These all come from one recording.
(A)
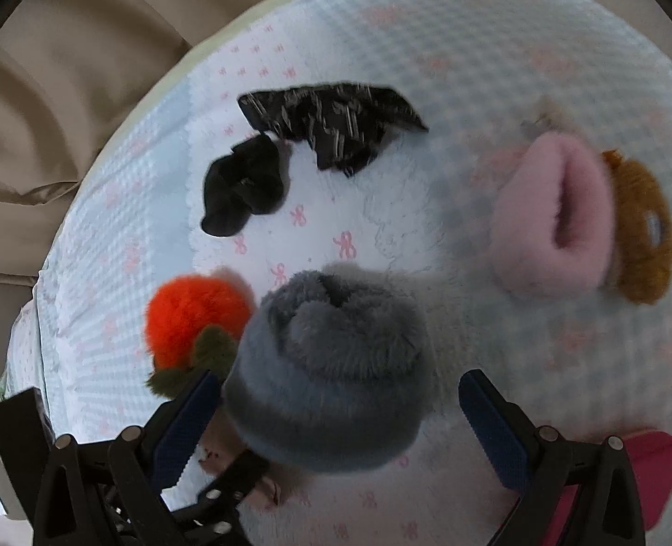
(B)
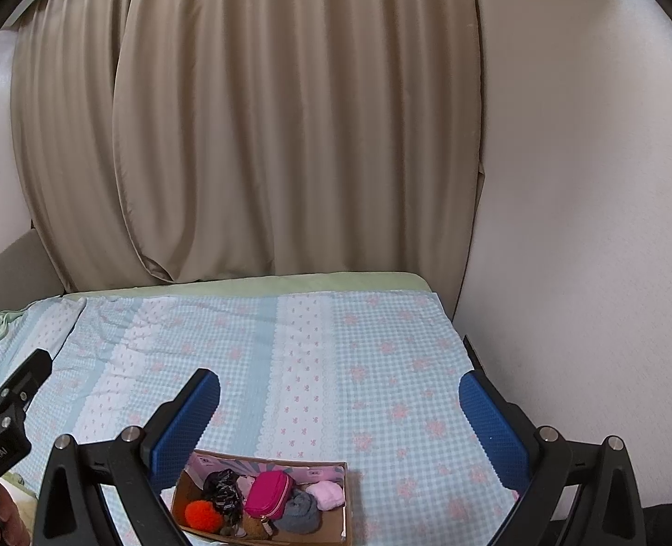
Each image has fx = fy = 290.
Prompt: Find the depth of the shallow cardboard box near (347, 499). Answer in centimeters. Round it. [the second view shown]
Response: 34 cm.

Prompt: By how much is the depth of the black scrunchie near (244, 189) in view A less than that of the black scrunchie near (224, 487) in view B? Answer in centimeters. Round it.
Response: 21 cm.

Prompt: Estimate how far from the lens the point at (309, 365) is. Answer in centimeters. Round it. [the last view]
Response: 71 cm.

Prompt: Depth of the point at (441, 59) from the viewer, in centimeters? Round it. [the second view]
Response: 79 cm.

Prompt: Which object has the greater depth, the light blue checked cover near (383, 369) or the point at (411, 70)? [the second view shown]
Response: The point at (411, 70).

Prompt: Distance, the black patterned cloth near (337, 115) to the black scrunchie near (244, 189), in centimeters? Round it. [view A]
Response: 8 cm.

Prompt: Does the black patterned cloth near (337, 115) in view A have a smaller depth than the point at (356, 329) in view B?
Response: Yes.

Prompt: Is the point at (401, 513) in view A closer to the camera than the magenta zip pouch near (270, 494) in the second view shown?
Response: Yes.

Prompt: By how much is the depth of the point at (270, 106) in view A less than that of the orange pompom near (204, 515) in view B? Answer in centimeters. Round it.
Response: 15 cm.

